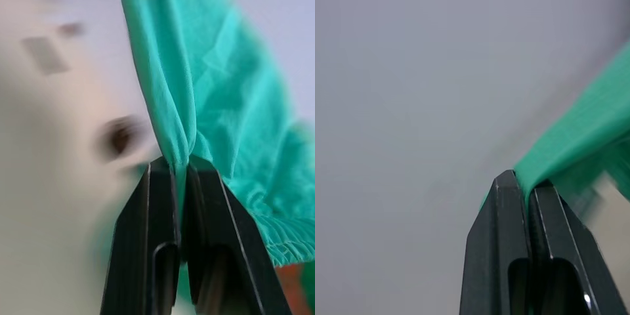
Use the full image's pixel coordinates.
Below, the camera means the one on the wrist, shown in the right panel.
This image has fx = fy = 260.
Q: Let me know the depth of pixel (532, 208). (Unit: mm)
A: In this image, the depth of pixel (532, 208) is roughly 70mm.
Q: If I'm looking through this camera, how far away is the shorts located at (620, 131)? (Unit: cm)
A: The distance from the camera to the shorts located at (620, 131) is 7.8cm.
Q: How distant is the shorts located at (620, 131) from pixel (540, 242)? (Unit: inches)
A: The distance separating pixel (540, 242) and the shorts located at (620, 131) is roughly 1.7in.
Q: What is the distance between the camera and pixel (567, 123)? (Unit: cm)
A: In camera coordinates, pixel (567, 123) has a depth of 8.8cm.
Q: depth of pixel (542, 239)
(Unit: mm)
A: The camera is separated from pixel (542, 239) by 62mm.
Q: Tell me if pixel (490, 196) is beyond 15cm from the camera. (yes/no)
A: No.
